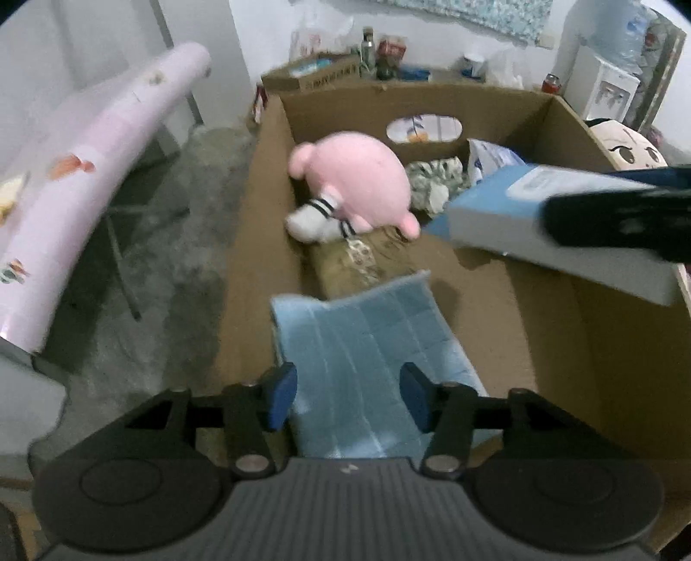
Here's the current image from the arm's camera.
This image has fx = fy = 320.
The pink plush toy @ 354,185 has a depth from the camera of 0.247 m.
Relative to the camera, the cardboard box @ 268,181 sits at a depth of 0.211 m.
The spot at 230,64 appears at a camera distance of 0.921 m.
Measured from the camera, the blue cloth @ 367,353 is 0.228 m away.
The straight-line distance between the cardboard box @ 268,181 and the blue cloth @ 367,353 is 0.141 m.
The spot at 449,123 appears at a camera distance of 0.277 m.
